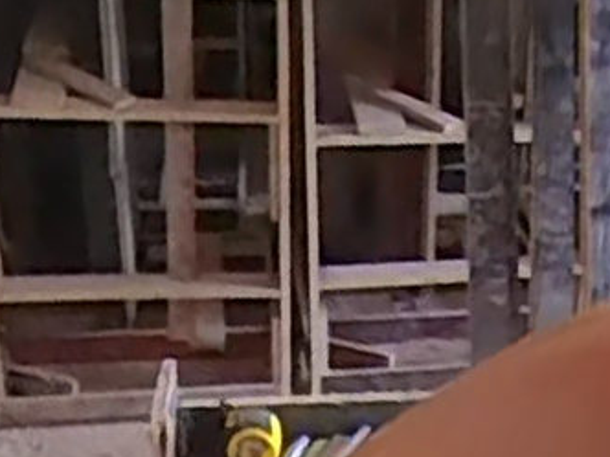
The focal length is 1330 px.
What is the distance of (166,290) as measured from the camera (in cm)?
239.1

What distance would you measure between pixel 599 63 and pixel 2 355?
115.9 cm

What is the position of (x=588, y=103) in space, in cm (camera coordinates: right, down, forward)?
(46.7, -20.6, 215.8)

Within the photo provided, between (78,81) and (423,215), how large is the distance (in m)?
0.694

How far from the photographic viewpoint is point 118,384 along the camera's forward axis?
2.516 m

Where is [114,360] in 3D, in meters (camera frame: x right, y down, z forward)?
(-0.351, 0.246, 2.493)

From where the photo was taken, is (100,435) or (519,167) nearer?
(519,167)

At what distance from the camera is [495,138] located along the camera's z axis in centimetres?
209.9

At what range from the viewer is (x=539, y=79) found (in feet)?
6.866

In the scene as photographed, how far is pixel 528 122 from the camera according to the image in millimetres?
2131

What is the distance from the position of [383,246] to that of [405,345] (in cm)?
26.1

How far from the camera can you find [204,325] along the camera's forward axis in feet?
8.060

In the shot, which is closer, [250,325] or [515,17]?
[515,17]

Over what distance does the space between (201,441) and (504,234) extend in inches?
35.39

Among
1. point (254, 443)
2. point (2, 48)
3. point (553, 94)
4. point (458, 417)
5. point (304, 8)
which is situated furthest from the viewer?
point (2, 48)

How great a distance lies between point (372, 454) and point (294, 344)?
7.119 feet

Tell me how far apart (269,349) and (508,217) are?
0.586 metres

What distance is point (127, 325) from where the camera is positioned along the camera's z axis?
96.49 inches

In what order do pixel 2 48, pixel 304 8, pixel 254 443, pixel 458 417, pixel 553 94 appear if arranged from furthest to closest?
pixel 2 48 → pixel 553 94 → pixel 304 8 → pixel 254 443 → pixel 458 417

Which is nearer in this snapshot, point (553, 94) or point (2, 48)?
point (553, 94)

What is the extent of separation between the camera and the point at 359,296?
2540mm

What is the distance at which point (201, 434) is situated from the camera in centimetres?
138.0

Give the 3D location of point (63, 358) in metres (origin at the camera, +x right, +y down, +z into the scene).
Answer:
(-0.436, 0.237, 2.442)
